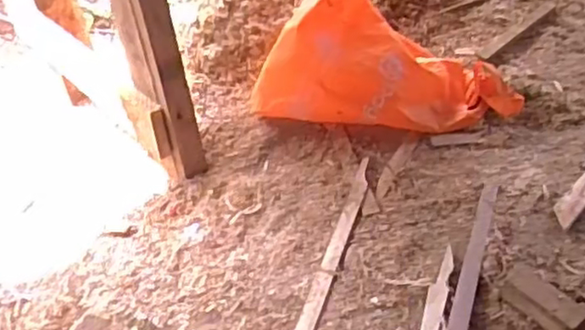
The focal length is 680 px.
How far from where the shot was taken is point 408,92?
1156 mm

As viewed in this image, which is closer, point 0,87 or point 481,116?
point 481,116

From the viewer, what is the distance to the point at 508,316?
860 millimetres

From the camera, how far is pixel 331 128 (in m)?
1.180

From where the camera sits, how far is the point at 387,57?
116.2 cm

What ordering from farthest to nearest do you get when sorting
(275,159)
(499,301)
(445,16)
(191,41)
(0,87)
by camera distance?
(0,87) > (445,16) > (191,41) > (275,159) > (499,301)

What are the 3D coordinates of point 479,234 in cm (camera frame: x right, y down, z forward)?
(26.5, 9.9, 95.0)

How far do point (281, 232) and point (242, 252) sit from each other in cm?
6.3

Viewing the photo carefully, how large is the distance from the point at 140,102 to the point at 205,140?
0.472ft

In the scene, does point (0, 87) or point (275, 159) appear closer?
point (275, 159)

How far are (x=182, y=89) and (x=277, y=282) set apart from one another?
1.060 feet

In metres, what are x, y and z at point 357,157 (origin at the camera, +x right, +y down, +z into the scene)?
(0.108, -0.013, 1.125)

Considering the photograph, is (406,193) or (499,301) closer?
(499,301)

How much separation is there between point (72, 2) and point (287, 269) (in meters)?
0.802

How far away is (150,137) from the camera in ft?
3.584

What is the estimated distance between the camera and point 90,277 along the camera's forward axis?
1032 millimetres

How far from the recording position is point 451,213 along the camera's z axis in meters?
1.027

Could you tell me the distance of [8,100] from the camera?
2.311 metres

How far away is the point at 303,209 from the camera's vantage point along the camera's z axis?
104.4cm

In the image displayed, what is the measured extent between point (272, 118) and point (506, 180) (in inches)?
15.83

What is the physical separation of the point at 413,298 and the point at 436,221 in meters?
0.145

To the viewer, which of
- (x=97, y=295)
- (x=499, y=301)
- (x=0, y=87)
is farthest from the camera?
(x=0, y=87)

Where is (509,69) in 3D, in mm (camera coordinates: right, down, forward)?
(423, -185, 1295)
